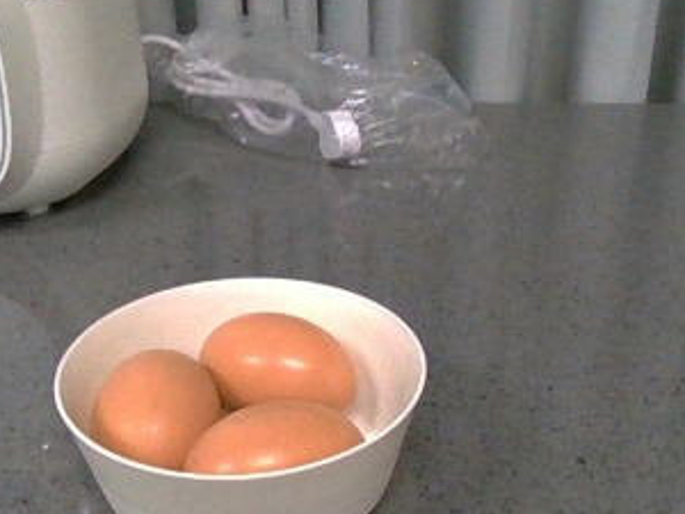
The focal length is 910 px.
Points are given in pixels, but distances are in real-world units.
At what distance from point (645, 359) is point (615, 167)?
0.248 metres

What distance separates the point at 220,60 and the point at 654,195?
32.3cm

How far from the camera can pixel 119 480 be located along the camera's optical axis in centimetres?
25.4

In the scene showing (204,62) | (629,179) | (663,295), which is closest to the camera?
(663,295)

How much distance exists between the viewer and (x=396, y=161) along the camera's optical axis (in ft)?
1.971

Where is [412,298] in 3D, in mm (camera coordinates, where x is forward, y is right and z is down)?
(435, 33, 20)

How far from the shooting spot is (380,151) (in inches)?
23.53

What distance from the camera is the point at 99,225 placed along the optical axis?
515 millimetres

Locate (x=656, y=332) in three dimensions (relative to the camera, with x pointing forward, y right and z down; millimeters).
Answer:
(405, 139, 34)

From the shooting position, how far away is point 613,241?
498mm

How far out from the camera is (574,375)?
1.222 feet

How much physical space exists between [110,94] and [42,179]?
0.068m

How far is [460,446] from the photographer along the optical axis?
328mm

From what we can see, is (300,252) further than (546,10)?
No

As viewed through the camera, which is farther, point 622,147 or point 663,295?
point 622,147

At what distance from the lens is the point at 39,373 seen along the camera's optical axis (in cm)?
37.3

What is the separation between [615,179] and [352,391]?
13.05 inches

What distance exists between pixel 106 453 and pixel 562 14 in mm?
606

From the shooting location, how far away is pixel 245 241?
496mm

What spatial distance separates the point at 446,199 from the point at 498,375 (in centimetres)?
19.7

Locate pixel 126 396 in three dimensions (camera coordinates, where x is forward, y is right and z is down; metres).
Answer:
(0.284, -0.068, 0.044)

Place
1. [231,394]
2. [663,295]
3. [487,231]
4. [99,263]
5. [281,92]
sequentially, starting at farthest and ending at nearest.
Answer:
1. [281,92]
2. [487,231]
3. [99,263]
4. [663,295]
5. [231,394]
